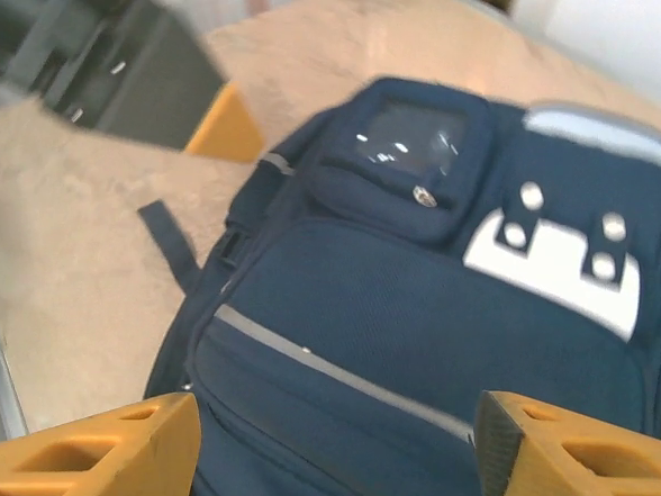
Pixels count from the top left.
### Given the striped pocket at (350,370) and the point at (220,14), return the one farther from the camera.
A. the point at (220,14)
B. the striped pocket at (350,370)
A.

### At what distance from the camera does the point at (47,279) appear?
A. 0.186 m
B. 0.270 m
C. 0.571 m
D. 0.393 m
D.

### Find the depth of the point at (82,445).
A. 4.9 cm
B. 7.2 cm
B.

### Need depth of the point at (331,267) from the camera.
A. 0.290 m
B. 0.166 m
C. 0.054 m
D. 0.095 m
A.

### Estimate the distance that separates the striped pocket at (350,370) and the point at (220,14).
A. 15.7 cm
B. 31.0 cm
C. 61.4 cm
C.

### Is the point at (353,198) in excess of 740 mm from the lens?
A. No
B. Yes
A.

